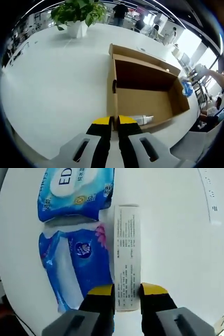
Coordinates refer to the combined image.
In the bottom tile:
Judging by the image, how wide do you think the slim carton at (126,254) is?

0.027 metres.

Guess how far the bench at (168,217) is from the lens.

0.187 metres.

